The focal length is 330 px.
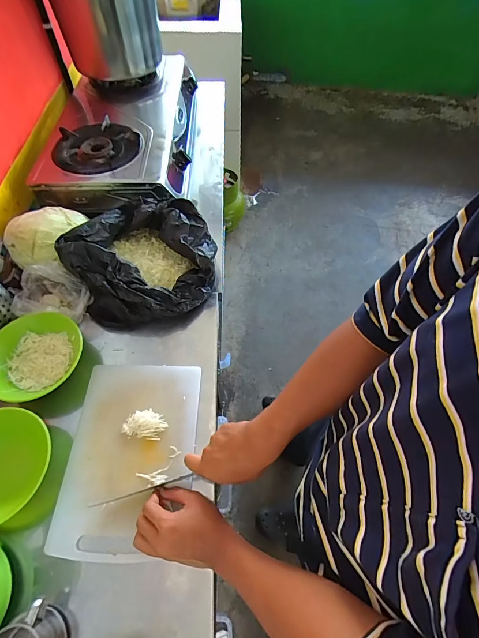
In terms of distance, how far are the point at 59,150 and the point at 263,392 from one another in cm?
108.4

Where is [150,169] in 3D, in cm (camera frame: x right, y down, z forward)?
(-21.0, -35.1, 77.1)

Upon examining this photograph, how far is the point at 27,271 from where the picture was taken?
2.125 ft

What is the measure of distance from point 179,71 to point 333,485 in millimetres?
1290

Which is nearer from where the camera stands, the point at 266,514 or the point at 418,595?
the point at 418,595

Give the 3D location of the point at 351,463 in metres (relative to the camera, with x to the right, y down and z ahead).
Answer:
(0.119, 0.154, 0.350)

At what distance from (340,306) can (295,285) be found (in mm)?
253

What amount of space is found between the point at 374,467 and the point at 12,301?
67.1cm

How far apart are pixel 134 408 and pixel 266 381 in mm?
901

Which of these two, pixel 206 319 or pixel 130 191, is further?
pixel 130 191

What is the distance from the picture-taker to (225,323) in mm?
1558

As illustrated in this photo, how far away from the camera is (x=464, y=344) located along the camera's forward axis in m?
0.23

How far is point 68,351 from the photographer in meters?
0.62

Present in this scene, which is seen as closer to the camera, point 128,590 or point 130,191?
point 128,590

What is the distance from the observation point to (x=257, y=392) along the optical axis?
1.40 meters

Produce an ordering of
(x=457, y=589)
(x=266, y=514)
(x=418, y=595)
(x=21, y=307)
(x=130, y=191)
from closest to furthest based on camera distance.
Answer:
(x=457, y=589) → (x=418, y=595) → (x=21, y=307) → (x=130, y=191) → (x=266, y=514)

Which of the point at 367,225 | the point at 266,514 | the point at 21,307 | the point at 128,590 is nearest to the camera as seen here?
the point at 128,590

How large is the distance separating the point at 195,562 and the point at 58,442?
327 mm

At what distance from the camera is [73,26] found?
850 mm

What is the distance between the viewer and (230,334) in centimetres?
154.3

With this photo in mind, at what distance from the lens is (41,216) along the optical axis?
687 mm

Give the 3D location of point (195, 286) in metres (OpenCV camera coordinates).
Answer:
(-0.094, -0.069, 0.699)

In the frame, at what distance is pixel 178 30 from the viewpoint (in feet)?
3.89
